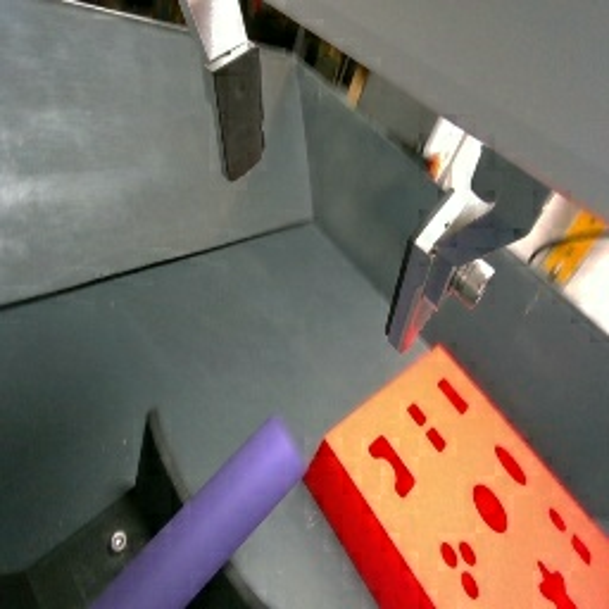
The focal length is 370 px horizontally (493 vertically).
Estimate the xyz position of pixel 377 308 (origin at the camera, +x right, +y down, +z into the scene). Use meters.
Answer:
(0.119, 0.004, 0.556)

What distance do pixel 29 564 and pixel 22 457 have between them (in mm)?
58

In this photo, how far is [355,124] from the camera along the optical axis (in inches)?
23.09

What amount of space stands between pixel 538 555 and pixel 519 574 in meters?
0.036

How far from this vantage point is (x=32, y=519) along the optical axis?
23.8 centimetres

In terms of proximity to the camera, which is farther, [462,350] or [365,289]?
[365,289]

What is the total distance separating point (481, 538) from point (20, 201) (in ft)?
1.493

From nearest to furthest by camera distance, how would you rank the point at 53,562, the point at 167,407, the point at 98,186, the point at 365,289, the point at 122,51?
the point at 53,562 → the point at 167,407 → the point at 98,186 → the point at 122,51 → the point at 365,289

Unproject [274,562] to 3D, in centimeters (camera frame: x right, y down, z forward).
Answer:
(-1.8, 14.9, 28.3)

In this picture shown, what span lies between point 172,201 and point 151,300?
0.100 m

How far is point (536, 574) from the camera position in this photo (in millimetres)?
311

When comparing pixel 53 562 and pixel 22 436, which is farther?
pixel 22 436

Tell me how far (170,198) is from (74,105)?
0.372 feet

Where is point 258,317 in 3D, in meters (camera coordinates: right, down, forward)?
(-0.047, 0.012, 0.440)

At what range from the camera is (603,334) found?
44.0 centimetres

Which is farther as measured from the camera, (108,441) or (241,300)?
(241,300)

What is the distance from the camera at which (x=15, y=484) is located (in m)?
0.246

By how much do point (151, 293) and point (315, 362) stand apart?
19.0 cm

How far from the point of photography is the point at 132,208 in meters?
0.398

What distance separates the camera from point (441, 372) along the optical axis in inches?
17.00

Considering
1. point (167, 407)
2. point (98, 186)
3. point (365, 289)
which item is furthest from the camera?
point (365, 289)

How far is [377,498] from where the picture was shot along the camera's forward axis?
29.3 centimetres

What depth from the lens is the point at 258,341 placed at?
41.7 centimetres
